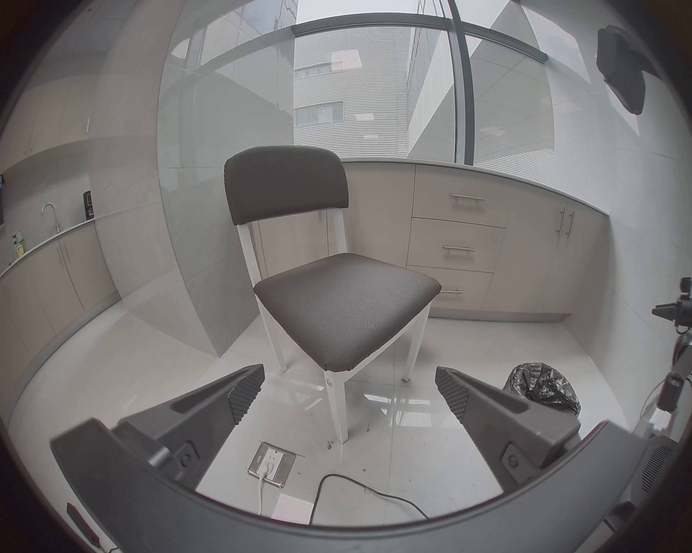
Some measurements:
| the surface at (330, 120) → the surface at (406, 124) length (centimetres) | 53.3 |
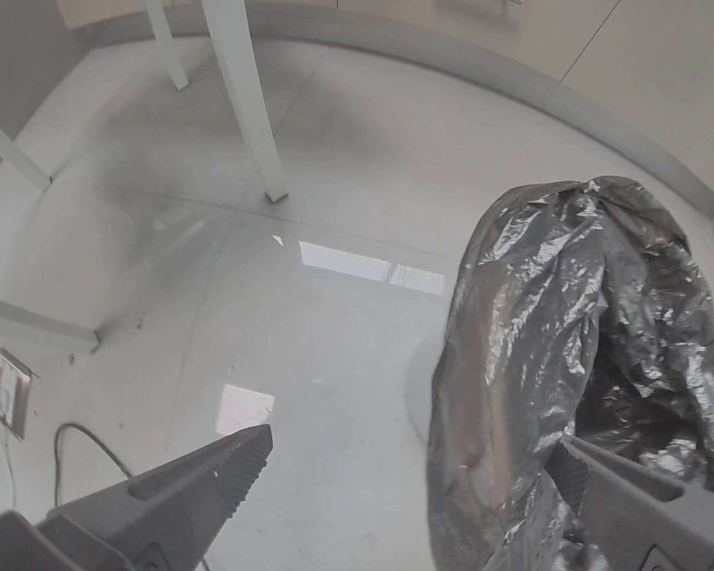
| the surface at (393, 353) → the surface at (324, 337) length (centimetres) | 8.5 |
